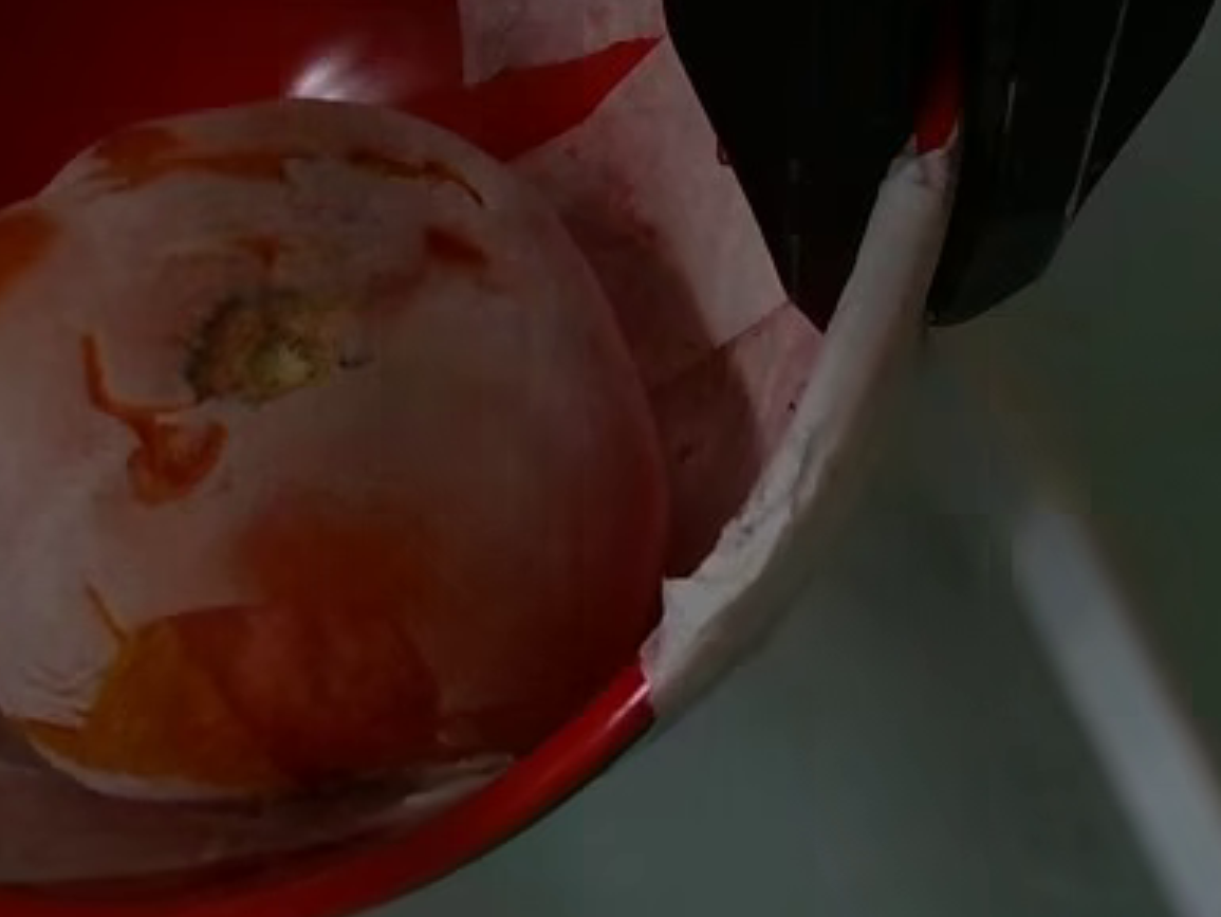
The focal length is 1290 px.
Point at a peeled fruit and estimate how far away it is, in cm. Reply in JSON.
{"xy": [283, 477], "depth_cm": 9.8}
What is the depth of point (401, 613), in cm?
9.9
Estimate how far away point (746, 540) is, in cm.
8.1
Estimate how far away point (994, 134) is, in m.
0.074
